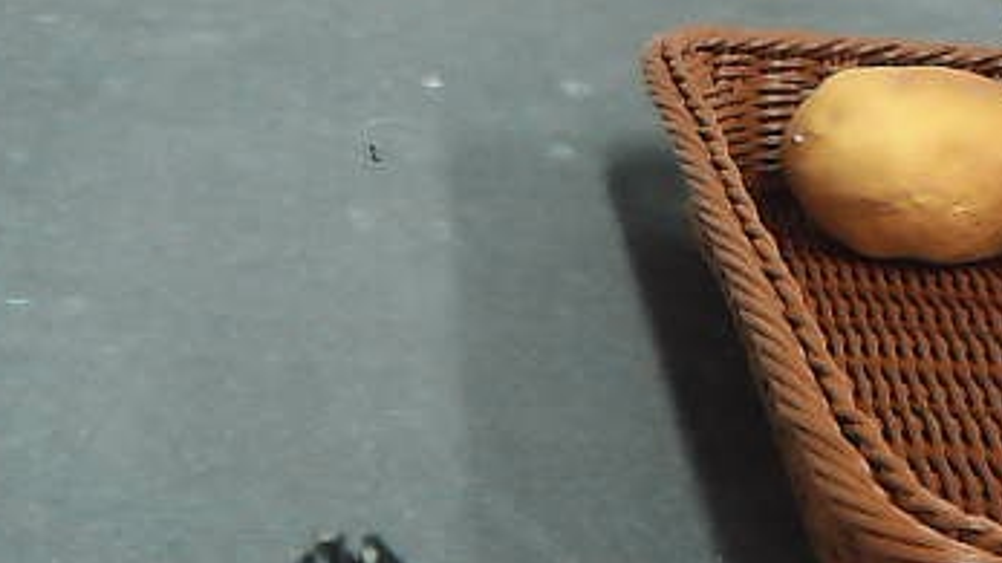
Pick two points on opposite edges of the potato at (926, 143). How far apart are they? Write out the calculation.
True size ≈ 6.1 cm
Edge pixels: (926, 67), (926, 261)
Size in pixels = 261 - 67 = 194 px
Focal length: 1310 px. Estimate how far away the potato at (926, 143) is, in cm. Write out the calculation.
Depth = focal length * true size / size in pixels = 1310 * 6.1 / 194 = 41.2 cm
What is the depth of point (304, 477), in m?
0.33
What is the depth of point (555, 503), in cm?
32.7
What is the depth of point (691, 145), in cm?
38.1
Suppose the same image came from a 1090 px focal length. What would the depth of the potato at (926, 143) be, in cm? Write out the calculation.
Depth = focal length * true size / size in pixels = 1090 * 6.1 / 194 = 34.3 cm
